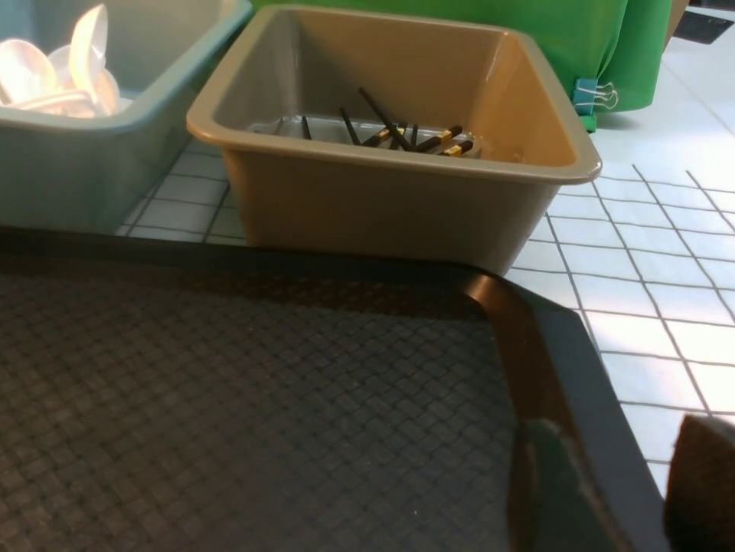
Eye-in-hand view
How far is pixel [151, 279] from where the picture was taken?
=> about 39.5 cm
closer one? pixel [615, 76] / pixel [551, 208]
=> pixel [551, 208]
Between pixel [601, 444] and pixel [155, 245], which is at greater depth?
=> pixel [155, 245]
What's the distance to pixel [159, 501] from the camera position?
=> about 27.0 cm
